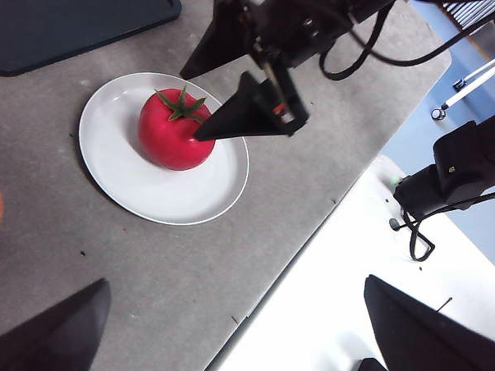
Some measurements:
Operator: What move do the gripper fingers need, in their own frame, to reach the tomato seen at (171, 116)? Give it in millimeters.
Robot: left by 66 / up by 18 / forward by 257
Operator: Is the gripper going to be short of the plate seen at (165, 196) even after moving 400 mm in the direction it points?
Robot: no
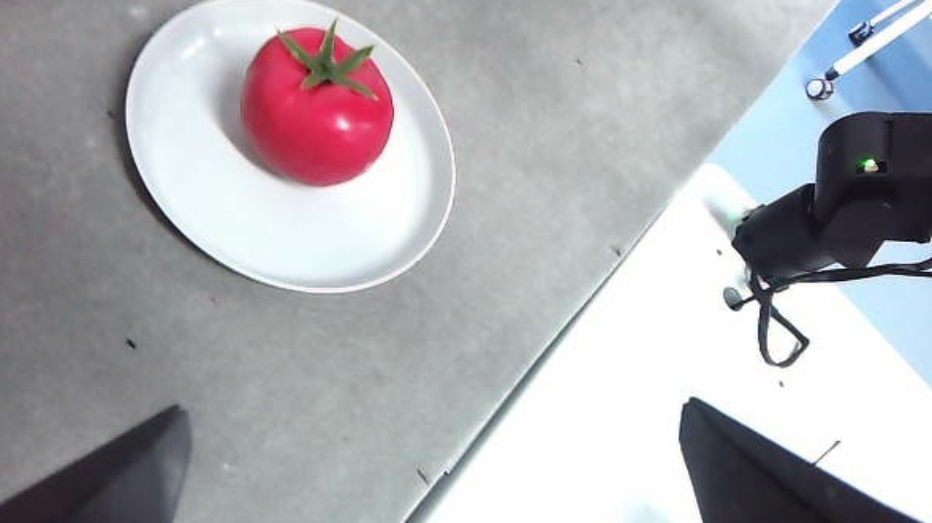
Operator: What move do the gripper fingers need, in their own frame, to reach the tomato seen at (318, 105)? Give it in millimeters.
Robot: left by 60 / up by 13 / forward by 253
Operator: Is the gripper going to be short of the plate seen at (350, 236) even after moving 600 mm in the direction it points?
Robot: no
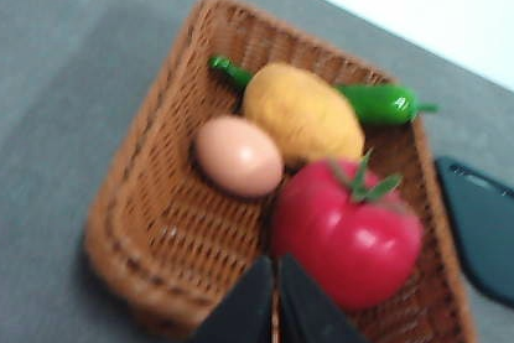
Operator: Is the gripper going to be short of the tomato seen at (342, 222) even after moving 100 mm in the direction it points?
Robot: yes
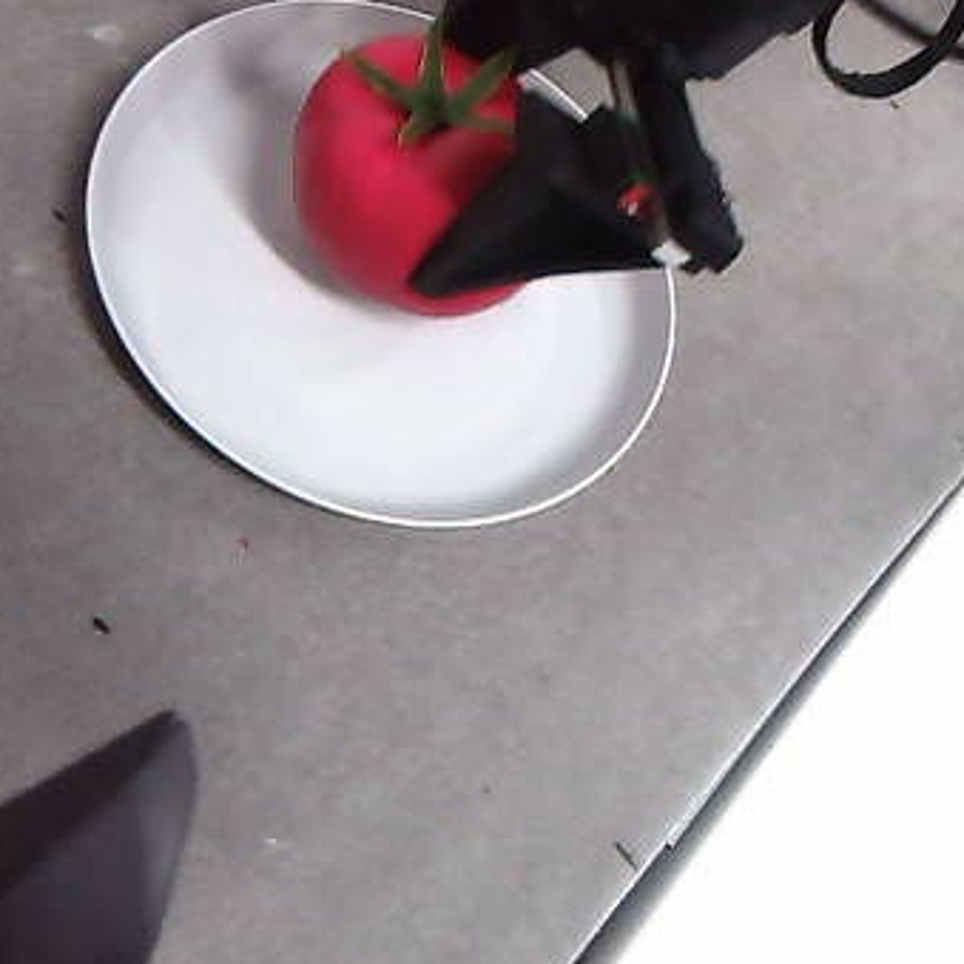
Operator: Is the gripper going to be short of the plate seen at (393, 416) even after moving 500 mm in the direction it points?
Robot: no
